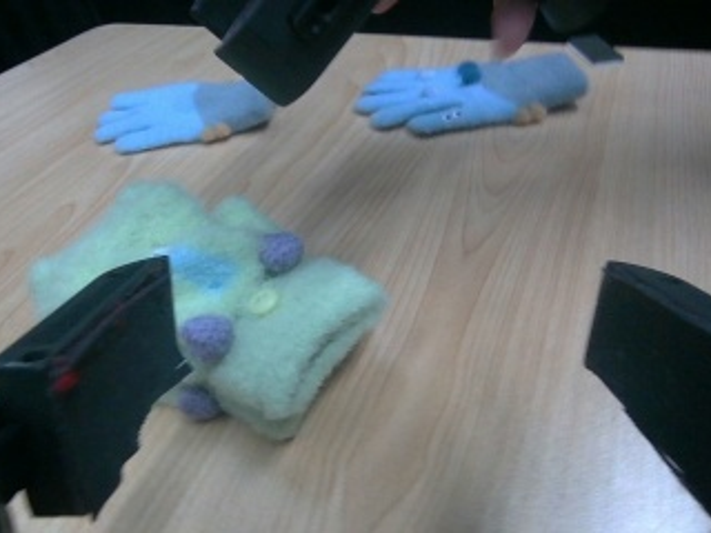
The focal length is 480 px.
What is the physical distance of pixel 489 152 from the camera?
0.272 meters

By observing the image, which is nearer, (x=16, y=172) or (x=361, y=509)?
(x=361, y=509)

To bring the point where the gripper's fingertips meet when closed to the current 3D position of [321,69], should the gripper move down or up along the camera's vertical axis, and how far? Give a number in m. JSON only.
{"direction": "up", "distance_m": 0.060}

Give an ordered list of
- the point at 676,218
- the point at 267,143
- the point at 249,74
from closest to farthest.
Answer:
the point at 249,74 → the point at 676,218 → the point at 267,143

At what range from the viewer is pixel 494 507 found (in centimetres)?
14.0

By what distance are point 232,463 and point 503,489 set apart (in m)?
0.085

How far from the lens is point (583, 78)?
0.290 meters

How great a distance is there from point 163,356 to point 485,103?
25.9cm

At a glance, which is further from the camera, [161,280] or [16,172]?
[16,172]

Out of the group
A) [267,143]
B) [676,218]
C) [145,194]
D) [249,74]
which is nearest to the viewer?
[249,74]

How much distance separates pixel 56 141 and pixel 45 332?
330 millimetres

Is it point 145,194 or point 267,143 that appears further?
point 267,143

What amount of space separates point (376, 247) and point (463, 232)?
41 millimetres

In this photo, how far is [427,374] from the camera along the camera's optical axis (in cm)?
17.4

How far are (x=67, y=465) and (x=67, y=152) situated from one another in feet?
1.044

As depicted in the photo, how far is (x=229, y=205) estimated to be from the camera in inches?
7.82

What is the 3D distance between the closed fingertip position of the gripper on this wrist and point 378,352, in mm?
73

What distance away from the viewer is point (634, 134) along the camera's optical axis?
27.1cm

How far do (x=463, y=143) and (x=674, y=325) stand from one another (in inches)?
8.81

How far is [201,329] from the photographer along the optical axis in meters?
0.147

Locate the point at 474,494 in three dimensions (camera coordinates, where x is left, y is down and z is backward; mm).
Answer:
(-35, 67, -143)

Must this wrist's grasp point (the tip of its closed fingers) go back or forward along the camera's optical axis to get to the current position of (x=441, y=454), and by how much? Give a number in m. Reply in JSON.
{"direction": "forward", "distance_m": 0.039}

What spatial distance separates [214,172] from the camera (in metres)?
0.284

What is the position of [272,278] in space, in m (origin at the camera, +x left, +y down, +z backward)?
(0.029, 0.004, -0.169)

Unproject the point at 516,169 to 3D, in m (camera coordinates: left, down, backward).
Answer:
(-0.085, -0.051, -0.257)

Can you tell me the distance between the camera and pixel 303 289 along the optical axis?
0.532 feet

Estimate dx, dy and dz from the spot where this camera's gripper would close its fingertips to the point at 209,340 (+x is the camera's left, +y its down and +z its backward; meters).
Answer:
(0.050, 0.015, -0.033)
